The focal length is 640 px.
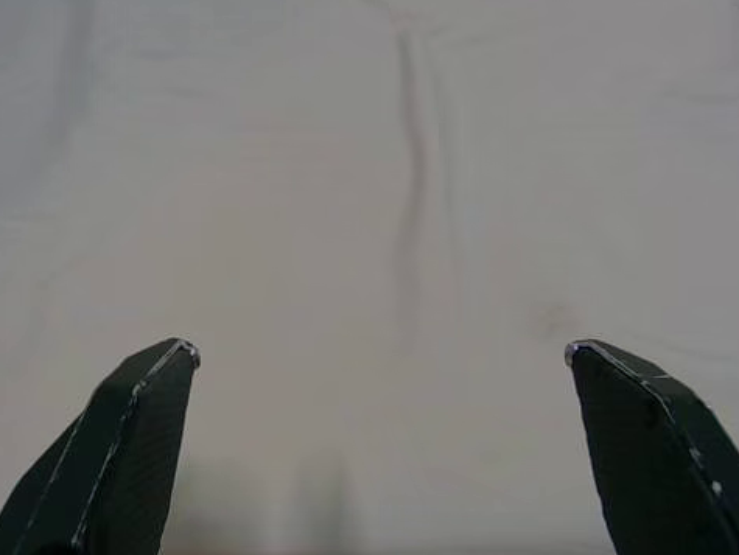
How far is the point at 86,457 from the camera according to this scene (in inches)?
2.88

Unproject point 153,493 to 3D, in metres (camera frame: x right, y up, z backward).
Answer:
(-0.030, -0.030, -0.085)

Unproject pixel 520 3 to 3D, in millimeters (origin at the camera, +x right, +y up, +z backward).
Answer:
(131, 238, -555)

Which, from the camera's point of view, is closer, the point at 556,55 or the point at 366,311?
the point at 366,311

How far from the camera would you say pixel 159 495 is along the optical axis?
3.45 inches

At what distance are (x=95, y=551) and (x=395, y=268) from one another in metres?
0.360

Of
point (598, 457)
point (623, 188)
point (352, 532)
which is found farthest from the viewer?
point (623, 188)

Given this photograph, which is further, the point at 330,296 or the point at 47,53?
the point at 47,53

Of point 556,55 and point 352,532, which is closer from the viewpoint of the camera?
point 352,532

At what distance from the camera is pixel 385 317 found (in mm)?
405

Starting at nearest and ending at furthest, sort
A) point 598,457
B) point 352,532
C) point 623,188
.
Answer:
point 598,457 < point 352,532 < point 623,188

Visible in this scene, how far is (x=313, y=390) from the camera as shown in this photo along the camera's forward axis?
383 millimetres

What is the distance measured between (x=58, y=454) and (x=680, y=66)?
0.562m

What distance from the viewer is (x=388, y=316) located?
406mm

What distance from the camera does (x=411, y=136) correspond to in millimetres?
478

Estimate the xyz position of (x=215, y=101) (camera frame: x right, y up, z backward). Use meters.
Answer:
(-0.120, 0.137, -0.492)

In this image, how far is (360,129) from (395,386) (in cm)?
20.4

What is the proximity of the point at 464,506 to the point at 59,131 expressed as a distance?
395 millimetres

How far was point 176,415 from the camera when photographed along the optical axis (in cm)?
9.9

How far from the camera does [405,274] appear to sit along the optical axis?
0.420 metres

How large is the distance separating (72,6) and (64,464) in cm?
58.1

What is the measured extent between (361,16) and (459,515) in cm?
40.8

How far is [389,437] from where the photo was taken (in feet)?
1.221
